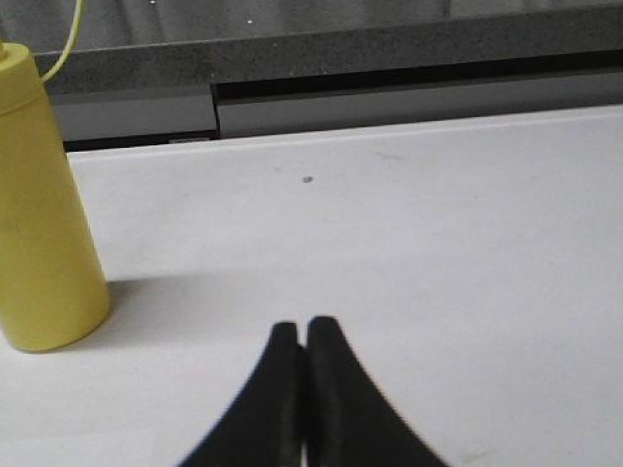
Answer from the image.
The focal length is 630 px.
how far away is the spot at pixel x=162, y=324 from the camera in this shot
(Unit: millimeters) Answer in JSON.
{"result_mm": 382}
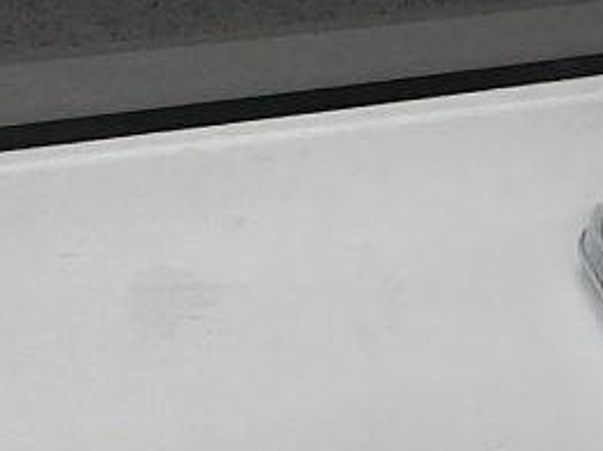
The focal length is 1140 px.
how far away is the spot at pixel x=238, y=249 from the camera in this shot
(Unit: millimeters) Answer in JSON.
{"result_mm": 557}
